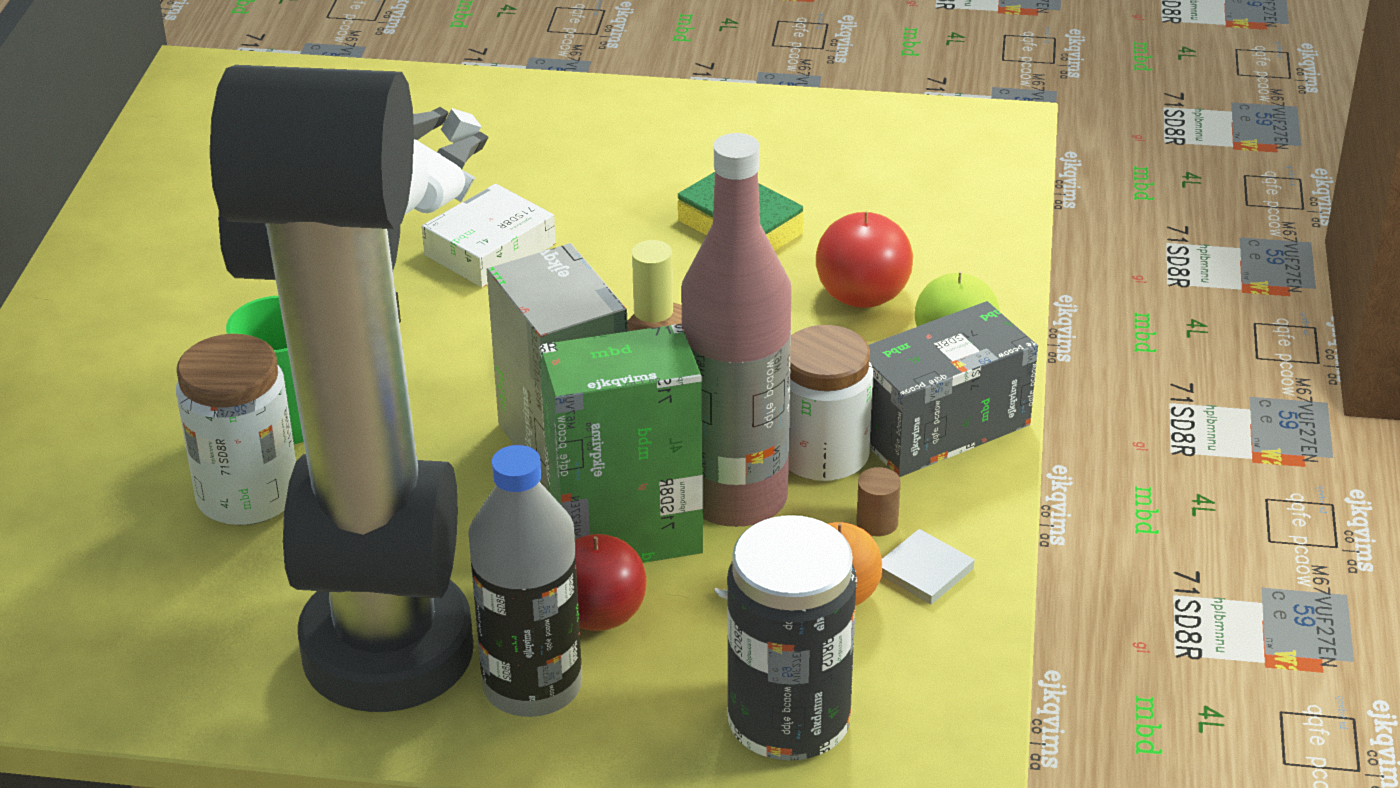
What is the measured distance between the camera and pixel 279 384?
1707mm

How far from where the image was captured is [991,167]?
2112 mm

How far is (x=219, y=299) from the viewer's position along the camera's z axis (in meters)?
1.969

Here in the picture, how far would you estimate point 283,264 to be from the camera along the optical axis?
139.4 cm

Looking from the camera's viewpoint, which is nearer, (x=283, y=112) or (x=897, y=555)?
(x=283, y=112)

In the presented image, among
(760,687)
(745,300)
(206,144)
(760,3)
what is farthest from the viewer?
(760,3)

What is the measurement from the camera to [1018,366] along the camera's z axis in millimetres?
1786

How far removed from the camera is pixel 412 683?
1.588 meters

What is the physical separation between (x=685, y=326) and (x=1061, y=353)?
1317mm

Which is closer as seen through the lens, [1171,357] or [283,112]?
[283,112]

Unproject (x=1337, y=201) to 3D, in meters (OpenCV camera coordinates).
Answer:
(0.789, -0.238, 2.990)

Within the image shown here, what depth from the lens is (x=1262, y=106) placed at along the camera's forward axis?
3335mm

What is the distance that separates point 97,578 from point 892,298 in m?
0.657

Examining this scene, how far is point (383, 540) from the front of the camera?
1.529 metres

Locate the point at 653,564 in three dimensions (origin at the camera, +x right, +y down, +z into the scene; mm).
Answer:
(-33, 121, 1715)

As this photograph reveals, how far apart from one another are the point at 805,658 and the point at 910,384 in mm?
311

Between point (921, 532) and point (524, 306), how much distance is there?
325 millimetres
